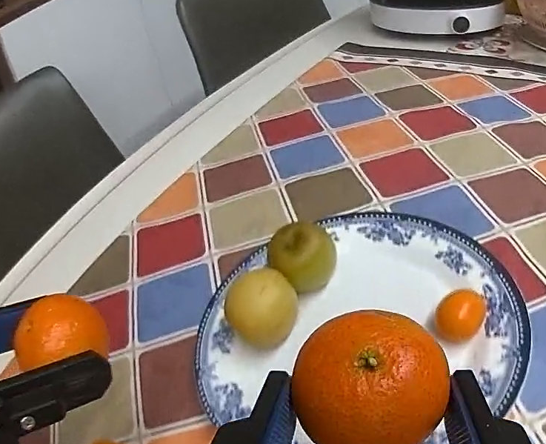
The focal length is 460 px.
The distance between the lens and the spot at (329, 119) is 53.0cm.
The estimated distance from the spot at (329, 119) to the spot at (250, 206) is 16.9cm.
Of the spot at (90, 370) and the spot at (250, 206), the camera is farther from the spot at (250, 206).
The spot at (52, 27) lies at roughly 88.3cm from the camera.
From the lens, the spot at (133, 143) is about 115.9cm away.
